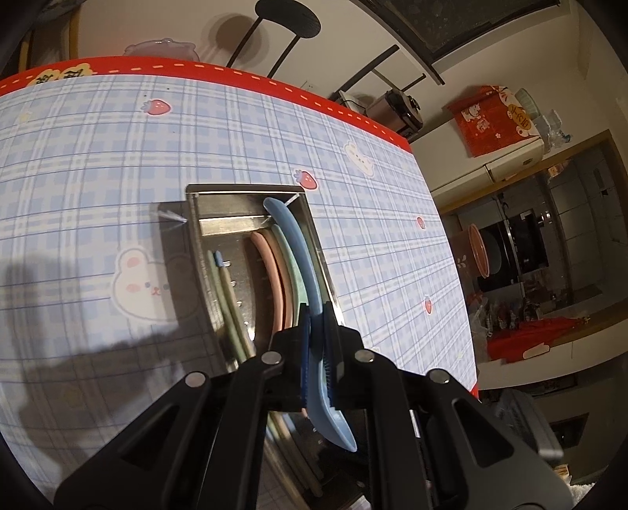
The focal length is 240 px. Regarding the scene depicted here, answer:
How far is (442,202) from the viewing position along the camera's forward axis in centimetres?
177.0

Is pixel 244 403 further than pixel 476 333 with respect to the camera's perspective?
No

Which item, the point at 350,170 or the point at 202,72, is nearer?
the point at 202,72

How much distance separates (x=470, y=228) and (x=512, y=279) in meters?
2.736

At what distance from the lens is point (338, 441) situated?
0.101 meters

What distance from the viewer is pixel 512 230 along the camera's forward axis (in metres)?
2.654

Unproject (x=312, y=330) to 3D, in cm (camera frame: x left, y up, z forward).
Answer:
(0.1, -3.7, 11.0)

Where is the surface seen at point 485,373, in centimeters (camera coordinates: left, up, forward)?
(-175.0, -123.6, 177.4)

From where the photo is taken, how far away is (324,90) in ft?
3.798

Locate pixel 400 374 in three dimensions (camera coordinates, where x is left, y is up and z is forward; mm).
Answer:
(-28, -40, 69)

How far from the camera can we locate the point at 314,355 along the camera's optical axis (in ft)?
0.348

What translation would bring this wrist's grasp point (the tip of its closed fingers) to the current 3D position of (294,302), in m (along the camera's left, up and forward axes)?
(0.014, -0.003, 0.046)

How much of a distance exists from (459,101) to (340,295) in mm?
1883

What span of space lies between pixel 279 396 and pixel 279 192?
0.145 m

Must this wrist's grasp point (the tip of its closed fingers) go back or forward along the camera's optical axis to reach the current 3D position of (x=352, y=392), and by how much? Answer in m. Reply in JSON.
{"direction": "back", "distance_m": 0.065}

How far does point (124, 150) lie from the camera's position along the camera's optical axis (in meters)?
0.140

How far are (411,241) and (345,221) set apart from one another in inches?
6.24

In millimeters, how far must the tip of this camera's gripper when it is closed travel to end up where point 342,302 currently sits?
116

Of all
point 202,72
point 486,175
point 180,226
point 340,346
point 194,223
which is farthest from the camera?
point 486,175

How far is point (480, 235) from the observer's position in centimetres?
99.8

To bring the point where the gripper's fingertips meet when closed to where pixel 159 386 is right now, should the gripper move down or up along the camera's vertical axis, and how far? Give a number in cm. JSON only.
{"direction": "down", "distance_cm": 5.3}

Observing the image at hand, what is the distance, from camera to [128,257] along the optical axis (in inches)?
5.11

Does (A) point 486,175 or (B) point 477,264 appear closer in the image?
(B) point 477,264

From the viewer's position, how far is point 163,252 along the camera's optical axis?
0.486 ft

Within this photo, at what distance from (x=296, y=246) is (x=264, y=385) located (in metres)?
0.068

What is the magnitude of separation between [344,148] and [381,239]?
0.145 m

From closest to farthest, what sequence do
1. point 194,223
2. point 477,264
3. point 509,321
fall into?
point 194,223
point 477,264
point 509,321
